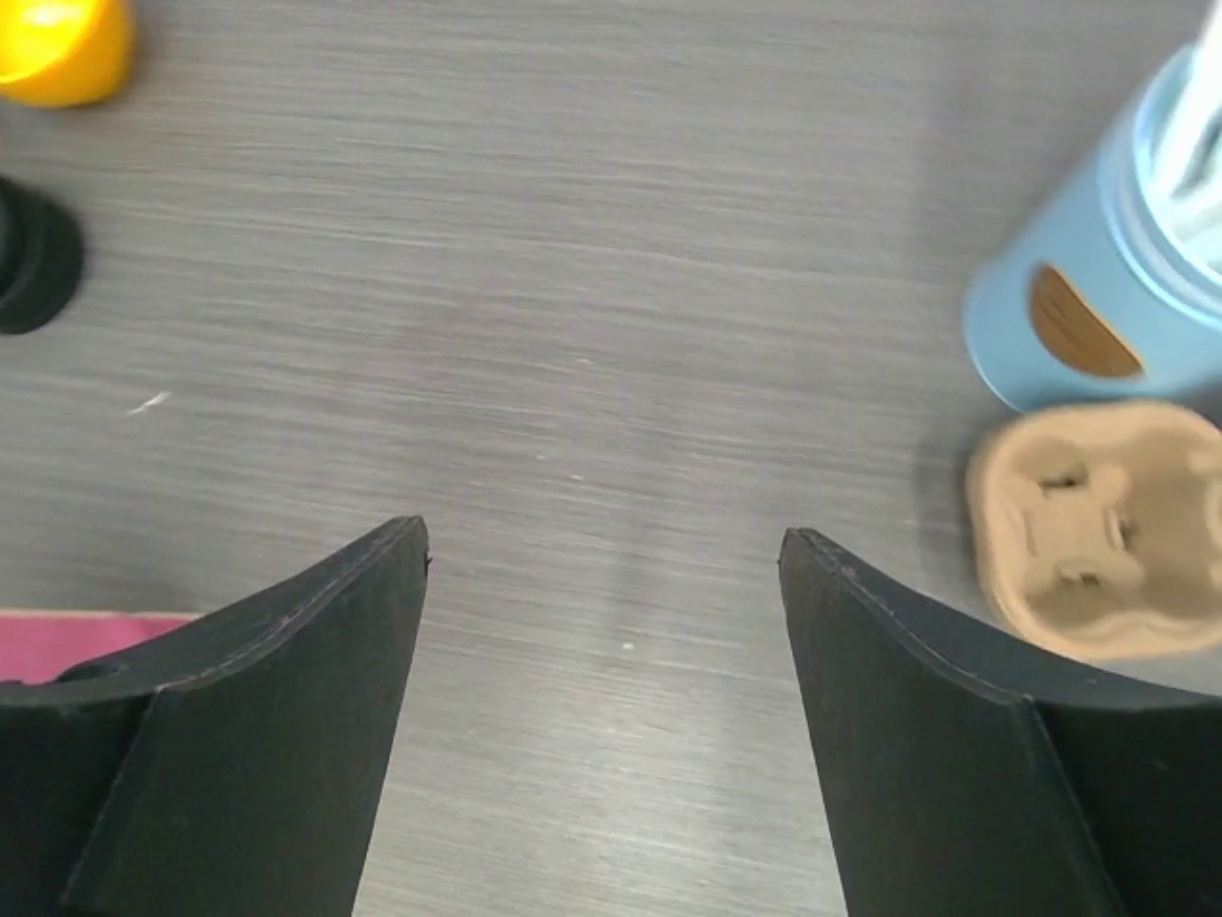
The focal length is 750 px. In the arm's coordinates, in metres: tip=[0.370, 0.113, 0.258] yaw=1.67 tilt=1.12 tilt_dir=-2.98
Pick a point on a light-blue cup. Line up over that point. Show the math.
Light-blue cup: pixel (1093, 310)
Going straight down, the gripper lands at: (661, 607)
Error right in the image ≈ 0.170 m
Error up in the image ≈ 0.105 m
Image right, in the arm's axes = (cos(yaw), sin(yaw)) = (cos(1.67), sin(1.67)) = (-0.099, 0.995)
Image up, in the arm's axes = (-sin(yaw), cos(yaw)) = (-0.995, -0.099)
Move = error right × image right + error up × image up = 0.170 × (-0.099, 0.995) + 0.105 × (-0.995, -0.099) = (-0.121, 0.159) m
New position = tip + move = (0.370, 0.113) + (-0.121, 0.159) = (0.249, 0.272) m
Distance to move = √((-0.121)² + 0.159²) = 0.200 m
Lined up to begin with (within 0.02 m)? 0.200 ≥ 0.02, so no
